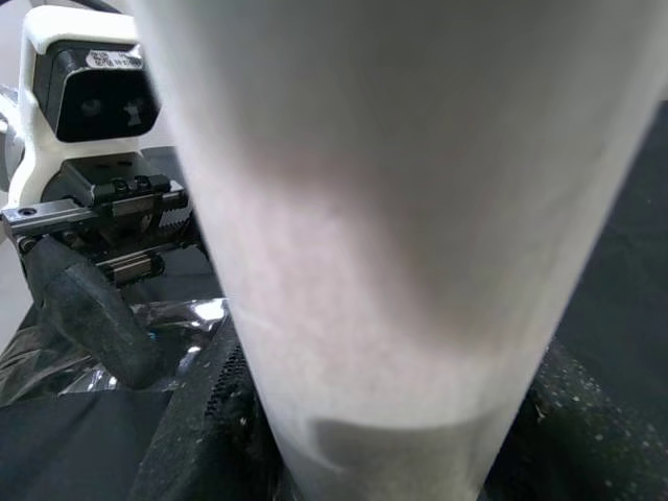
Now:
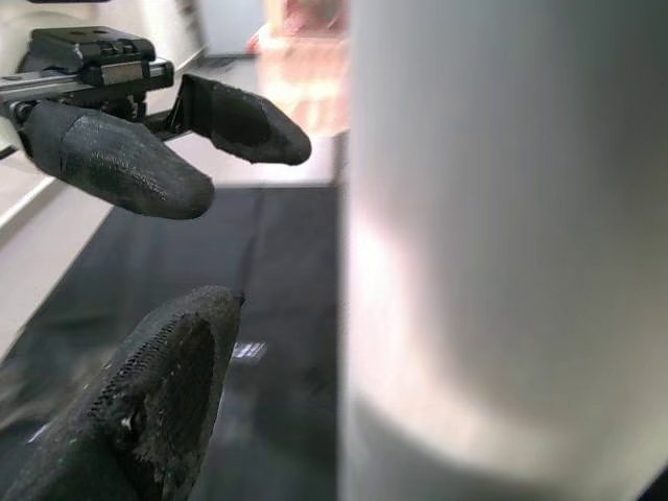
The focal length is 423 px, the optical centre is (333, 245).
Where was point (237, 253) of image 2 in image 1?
hidden
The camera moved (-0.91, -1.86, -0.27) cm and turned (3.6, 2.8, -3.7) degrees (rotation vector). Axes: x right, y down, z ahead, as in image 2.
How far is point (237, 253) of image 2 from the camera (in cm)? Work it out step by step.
Same point in image 1: hidden, so can't triangulate
Depth by eye ~ 35.2 cm
